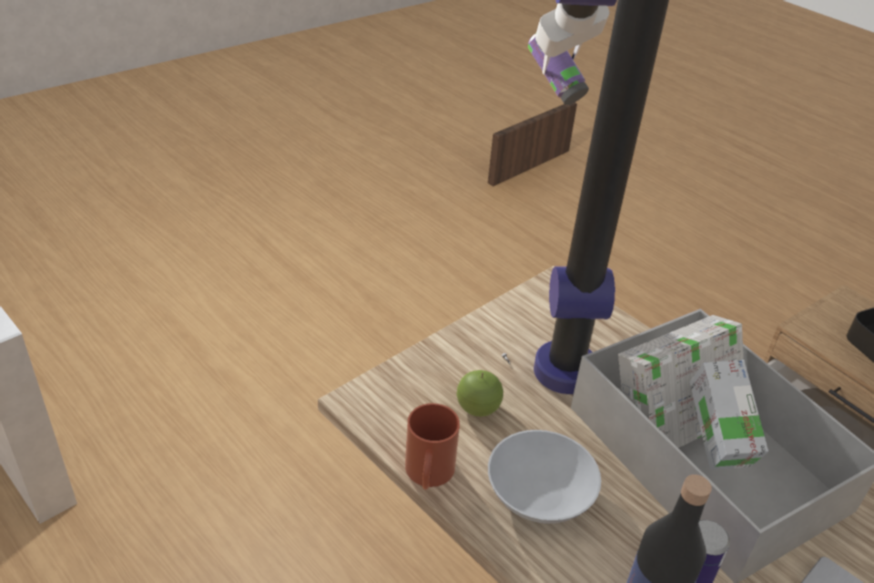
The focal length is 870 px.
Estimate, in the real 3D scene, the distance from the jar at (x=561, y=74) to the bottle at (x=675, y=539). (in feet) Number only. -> 3.1
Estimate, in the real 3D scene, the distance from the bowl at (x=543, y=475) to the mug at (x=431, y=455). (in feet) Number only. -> 0.7
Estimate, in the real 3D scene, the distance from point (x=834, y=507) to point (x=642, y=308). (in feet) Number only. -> 6.0
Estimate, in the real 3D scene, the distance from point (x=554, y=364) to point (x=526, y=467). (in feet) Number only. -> 0.7
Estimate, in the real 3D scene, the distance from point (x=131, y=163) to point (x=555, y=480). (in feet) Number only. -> 9.2
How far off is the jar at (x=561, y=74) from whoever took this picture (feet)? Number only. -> 5.4
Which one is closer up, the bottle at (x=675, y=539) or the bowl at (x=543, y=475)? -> bottle
